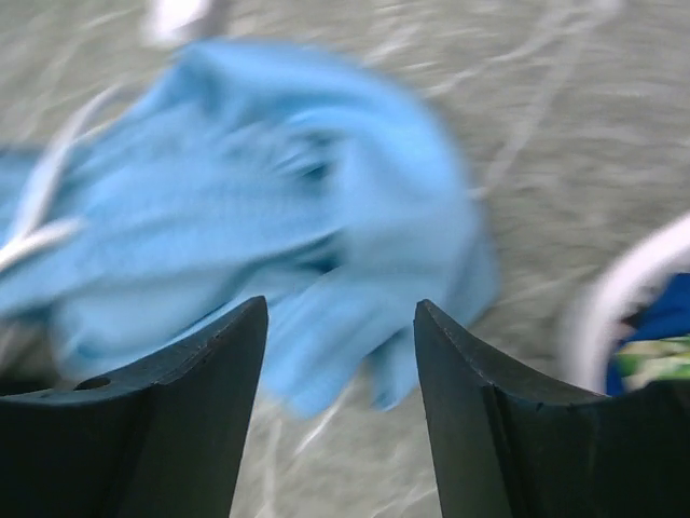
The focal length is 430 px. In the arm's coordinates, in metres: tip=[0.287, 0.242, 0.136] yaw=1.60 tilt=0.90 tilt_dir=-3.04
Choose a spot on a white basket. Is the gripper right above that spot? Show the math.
White basket: pixel (633, 281)
Spot straight below the gripper: (357, 294)
Error right in the image ~ 0.122 m
Error up in the image ~ 0.008 m
Image right, in the arm's axes = (cos(yaw), sin(yaw)) = (cos(1.60), sin(1.60)) = (-0.029, 1.000)
Image up, in the arm's axes = (-sin(yaw), cos(yaw)) = (-1.000, -0.029)
Move = error right * image right + error up * image up = 0.122 * (-0.029, 1.000) + 0.008 * (-1.000, -0.029) = (-0.012, 0.122) m
New position = tip + move = (0.287, 0.242) + (-0.012, 0.122) = (0.275, 0.364) m
Distance to move = sqrt((-0.012)**2 + 0.122**2) = 0.123 m
Lined up (within 0.02 m)? 0.123 >= 0.02, so no
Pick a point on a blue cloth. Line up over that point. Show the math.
Blue cloth: pixel (664, 318)
Spot straight below the gripper: (357, 294)
Error right in the image ~ 0.166 m
Error up in the image ~ -0.014 m
Image right, in the arm's axes = (cos(yaw), sin(yaw)) = (cos(1.60), sin(1.60)) = (-0.029, 1.000)
Image up, in the arm's axes = (-sin(yaw), cos(yaw)) = (-1.000, -0.029)
Move = error right * image right + error up * image up = 0.166 * (-0.029, 1.000) + (-0.014) * (-1.000, -0.029) = (0.009, 0.166) m
New position = tip + move = (0.287, 0.242) + (0.009, 0.166) = (0.296, 0.408) m
Distance to move = sqrt(0.009**2 + 0.166**2) = 0.166 m
Already lined up (within 0.02 m)? 0.166 >= 0.02, so no
